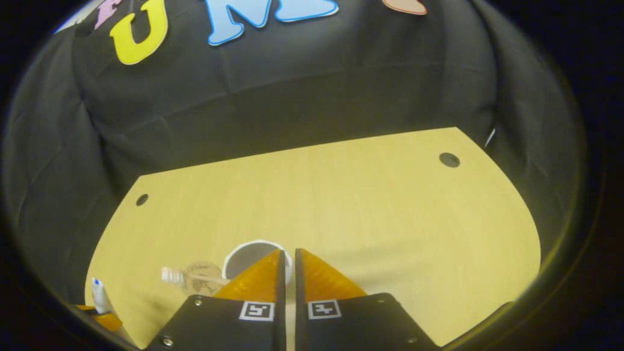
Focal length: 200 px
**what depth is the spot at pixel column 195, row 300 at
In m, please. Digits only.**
0.061

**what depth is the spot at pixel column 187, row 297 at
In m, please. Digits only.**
0.205

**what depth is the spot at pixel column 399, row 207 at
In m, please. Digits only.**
0.304

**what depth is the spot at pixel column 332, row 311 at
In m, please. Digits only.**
0.066

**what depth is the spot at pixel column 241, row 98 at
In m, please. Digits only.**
0.460

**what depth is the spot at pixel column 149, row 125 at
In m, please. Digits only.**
0.504

